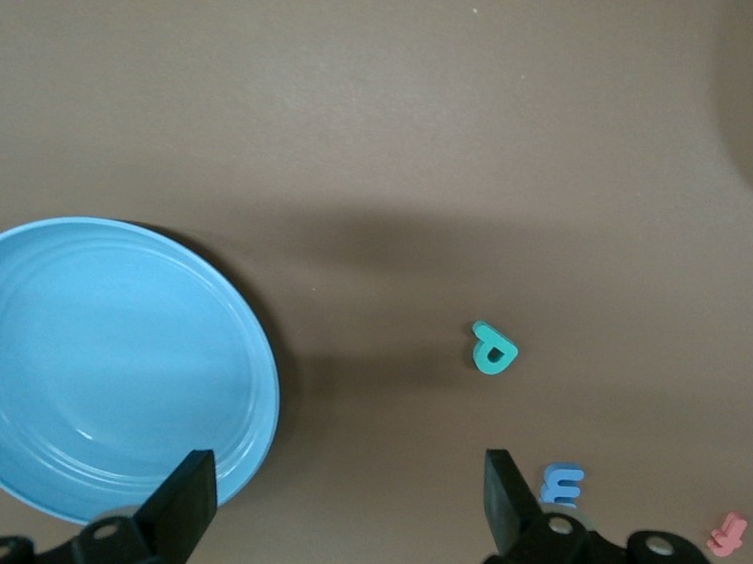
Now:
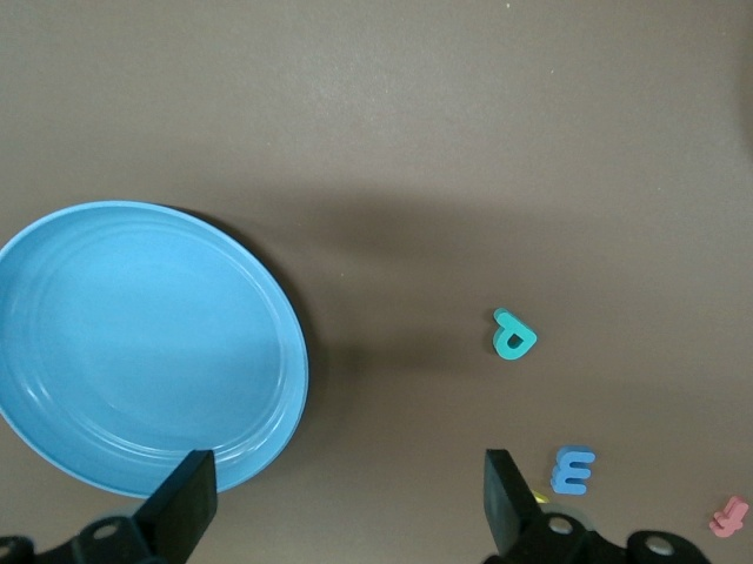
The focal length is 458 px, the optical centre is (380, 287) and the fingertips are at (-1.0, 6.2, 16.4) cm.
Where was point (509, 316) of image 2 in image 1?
[488, 329]
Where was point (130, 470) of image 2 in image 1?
[95, 499]
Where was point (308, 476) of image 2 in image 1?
[284, 501]
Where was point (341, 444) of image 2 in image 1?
[318, 466]
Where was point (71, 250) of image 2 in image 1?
[31, 269]
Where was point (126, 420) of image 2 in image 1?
[93, 445]
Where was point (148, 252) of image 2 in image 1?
[112, 269]
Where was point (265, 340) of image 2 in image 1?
[235, 359]
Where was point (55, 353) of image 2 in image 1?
[16, 375]
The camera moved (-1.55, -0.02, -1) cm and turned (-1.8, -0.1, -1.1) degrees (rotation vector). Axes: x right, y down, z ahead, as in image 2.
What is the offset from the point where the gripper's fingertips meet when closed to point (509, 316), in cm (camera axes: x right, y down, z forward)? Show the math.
Match in image 1: (488, 329)
Lens distortion: small
Corrected for the turn = (488, 329) rotated by (1.8, 0.1, 1.1) degrees = (488, 317)
Shift in x = 488 - 509 = -21 px
Pixels from centre = 488 - 380 = 108 px
Depth = (focal length * move right - pixels from centre * move ahead) / shift = (458 * (-1.55) - 108 * (-1)) / (-21) = (-709.9 - (-108)) / (-21) = -601.9 / (-21) = 28.7 cm
Right of the camera = (x - centre x) * depth / focal length = (509 - 380) * 28.7 / 458 = 8.1 cm
Down from the camera = (y - centre y) * depth / focal length = (316 - 287) * 28.7 / 458 = 1.8 cm
Offset = (right, down, depth) - fingertips = (8.1, 1.8, 28.7) - (-1.0, 6.2, 16.4) = (9.1, -4.4, 12.3) cm
Would the fingertips close on that exact spot? no
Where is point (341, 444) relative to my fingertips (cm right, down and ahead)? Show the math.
Match in image 1: (318, 466)
Lens distortion: small
Corrected for the turn = (318, 466) rotated by (1.8, 0.1, 1.1) degrees = (316, 448)
Shift in x = 316 - 341 = -25 px
Pixels from centre = 316 - 380 = -64 px
Depth = (focal length * move right - pixels from centre * move ahead) / shift = (458 * (-1.55) - (-64) * (-1)) / (-25) = (-709.9 - 64) / (-25) = -773.9 / (-25) = 31.0 cm
Right of the camera = (x - centre x) * depth / focal length = (341 - 380) * 31.0 / 458 = -2.6 cm
Down from the camera = (y - centre y) * depth / focal length = (444 - 287) * 31.0 / 458 = 10.6 cm
Offset = (right, down, depth) - fingertips = (-2.6, 10.6, 31.0) - (-1.0, 6.2, 16.4) = (-1.6, 4.4, 14.6) cm
Would the fingertips close on that exact spot? no
